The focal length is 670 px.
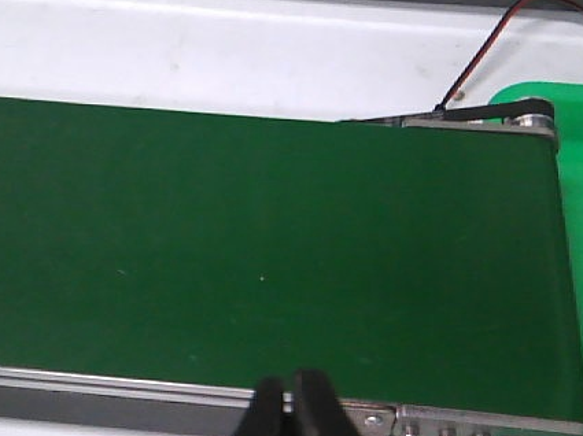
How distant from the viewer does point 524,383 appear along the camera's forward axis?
0.273 metres

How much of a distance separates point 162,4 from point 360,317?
1.046ft

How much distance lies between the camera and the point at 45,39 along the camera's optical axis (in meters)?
0.483

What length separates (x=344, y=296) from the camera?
0.969ft

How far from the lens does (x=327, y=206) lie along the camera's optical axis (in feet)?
1.059

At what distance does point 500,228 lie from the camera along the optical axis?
315mm

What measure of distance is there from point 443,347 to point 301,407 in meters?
0.197

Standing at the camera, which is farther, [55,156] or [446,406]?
[55,156]

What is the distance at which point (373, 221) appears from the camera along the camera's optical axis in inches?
12.51

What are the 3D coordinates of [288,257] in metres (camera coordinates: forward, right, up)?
(0.307, -0.001, -0.018)

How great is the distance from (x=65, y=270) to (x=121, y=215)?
0.037m

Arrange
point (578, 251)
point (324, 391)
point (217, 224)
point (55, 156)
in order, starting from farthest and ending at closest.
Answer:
point (578, 251) > point (55, 156) > point (217, 224) > point (324, 391)

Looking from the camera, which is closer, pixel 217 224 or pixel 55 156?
pixel 217 224

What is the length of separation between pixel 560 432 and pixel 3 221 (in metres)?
0.258

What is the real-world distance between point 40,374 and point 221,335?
0.249ft

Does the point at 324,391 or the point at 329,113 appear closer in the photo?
the point at 324,391

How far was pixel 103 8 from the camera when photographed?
1.646ft

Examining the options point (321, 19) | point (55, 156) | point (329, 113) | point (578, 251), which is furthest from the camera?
point (321, 19)

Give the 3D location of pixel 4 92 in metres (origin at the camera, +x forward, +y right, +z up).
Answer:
(0.454, -0.191, 0.083)

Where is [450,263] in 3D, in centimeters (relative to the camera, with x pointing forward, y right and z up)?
(30.5, 7.2, -2.1)

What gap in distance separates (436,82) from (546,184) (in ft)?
0.508

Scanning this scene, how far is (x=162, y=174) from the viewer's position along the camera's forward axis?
0.333 meters

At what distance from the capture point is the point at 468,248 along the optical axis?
1.015 feet
